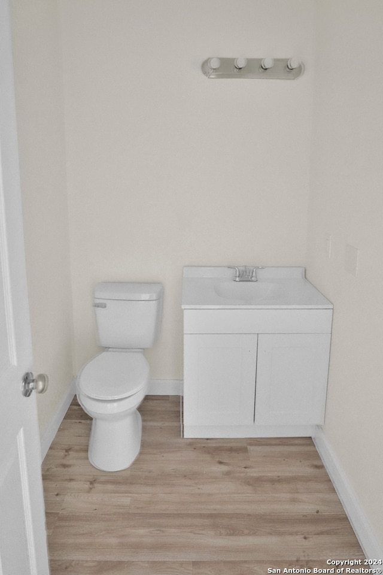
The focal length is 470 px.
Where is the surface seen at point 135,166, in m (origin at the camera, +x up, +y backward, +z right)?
(0.71, -2.78, -0.33)

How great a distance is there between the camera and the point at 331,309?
93.0 inches

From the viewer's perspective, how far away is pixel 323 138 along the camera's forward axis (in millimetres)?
2496

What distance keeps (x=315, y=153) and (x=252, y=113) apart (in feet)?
1.41

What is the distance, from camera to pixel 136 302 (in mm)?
2684

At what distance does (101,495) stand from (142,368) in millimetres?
628

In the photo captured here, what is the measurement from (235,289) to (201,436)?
2.82 feet

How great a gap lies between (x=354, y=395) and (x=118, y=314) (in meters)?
1.34

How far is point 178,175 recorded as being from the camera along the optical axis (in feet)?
9.17

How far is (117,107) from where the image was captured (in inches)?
106

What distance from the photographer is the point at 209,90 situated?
2.68 meters

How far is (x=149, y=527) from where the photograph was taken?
198cm

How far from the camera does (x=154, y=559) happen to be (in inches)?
71.6

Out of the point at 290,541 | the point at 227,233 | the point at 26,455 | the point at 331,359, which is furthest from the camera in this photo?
the point at 227,233

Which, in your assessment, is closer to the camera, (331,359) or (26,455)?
(26,455)

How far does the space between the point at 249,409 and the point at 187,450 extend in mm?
405

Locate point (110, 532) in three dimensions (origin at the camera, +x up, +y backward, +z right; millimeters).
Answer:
(-1019, -1952, -337)

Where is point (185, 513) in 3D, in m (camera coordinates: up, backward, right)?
(-0.99, -2.06, -0.03)

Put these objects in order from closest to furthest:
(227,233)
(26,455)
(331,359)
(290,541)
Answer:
(26,455) → (290,541) → (331,359) → (227,233)

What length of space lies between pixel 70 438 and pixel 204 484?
0.82 meters

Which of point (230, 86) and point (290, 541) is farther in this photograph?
point (230, 86)

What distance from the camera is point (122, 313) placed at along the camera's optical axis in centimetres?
270

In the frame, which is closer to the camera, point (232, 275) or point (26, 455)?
point (26, 455)
